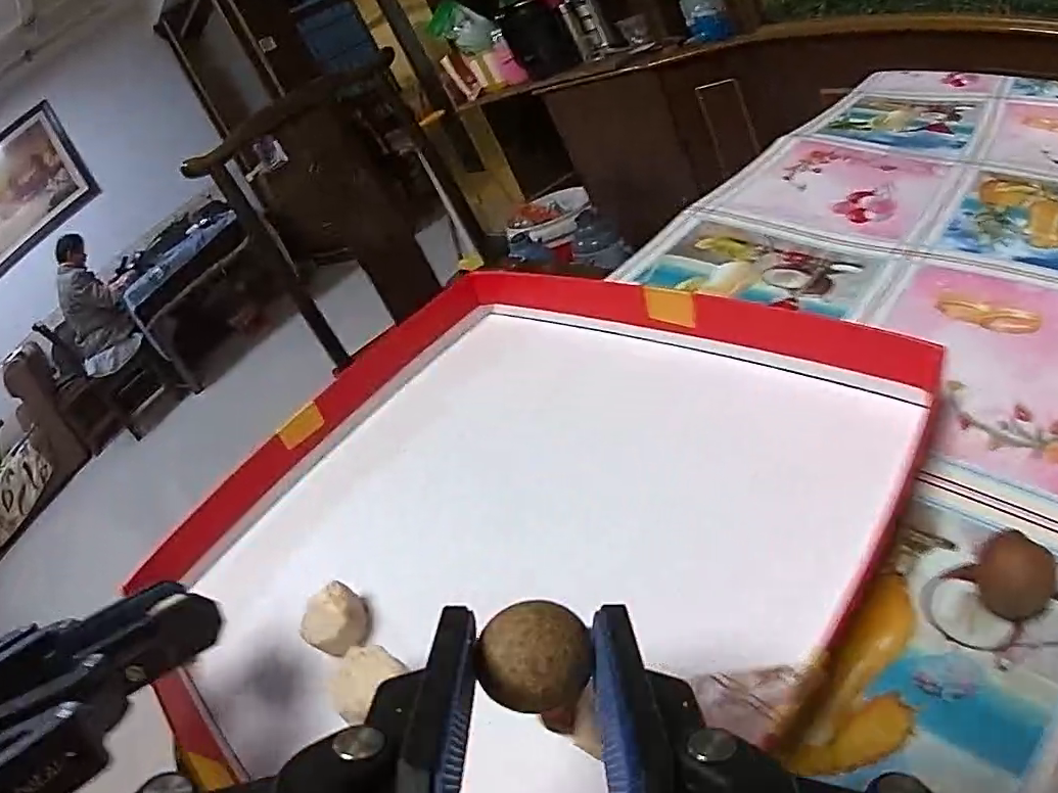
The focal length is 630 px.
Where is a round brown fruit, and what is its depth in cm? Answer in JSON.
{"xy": [532, 655], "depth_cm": 11.3}
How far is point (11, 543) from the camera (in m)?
3.12
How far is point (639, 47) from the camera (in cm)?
132.4
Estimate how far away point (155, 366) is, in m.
3.25
